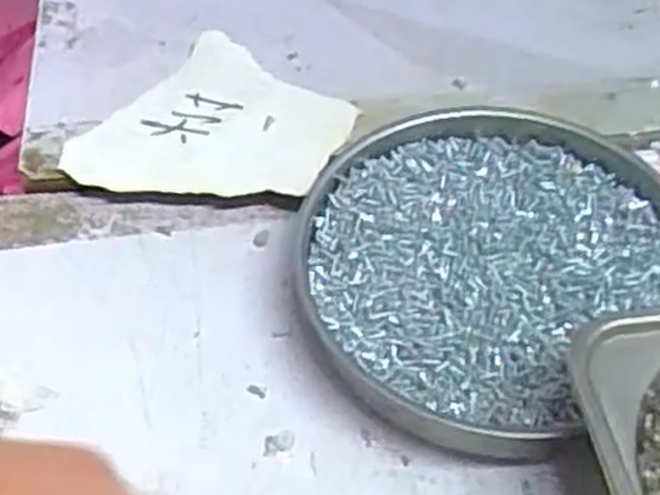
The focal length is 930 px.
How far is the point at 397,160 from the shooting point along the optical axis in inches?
13.80

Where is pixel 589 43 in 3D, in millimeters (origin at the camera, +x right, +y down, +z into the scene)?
(114, -90, 409)

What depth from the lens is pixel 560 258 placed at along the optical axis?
1.080ft

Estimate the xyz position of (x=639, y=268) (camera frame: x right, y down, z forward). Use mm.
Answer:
(106, 7, 319)

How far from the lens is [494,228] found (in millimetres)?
339

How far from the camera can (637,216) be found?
0.333 metres

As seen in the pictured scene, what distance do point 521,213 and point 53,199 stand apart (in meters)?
0.175

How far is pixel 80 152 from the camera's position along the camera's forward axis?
0.363 m

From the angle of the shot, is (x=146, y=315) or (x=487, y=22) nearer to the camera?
(x=146, y=315)

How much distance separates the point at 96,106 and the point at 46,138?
0.025 metres

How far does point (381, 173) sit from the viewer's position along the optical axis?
0.345 m

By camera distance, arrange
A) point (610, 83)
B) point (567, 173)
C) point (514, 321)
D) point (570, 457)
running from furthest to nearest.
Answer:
point (610, 83), point (567, 173), point (514, 321), point (570, 457)

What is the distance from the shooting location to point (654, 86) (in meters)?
0.387

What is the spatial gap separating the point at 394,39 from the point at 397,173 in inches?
3.69

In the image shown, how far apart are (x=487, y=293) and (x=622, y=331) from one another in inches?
2.35

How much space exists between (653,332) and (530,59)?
172 mm

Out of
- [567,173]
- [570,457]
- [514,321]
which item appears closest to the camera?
[570,457]

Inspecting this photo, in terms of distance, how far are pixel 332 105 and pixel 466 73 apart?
0.198 feet

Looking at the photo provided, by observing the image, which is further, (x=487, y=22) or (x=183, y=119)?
(x=487, y=22)

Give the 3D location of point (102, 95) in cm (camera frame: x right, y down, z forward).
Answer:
(-9.2, -6.2, 38.2)

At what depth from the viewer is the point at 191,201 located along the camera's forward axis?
13.95 inches

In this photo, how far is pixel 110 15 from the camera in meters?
0.416

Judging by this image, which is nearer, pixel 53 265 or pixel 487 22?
pixel 53 265
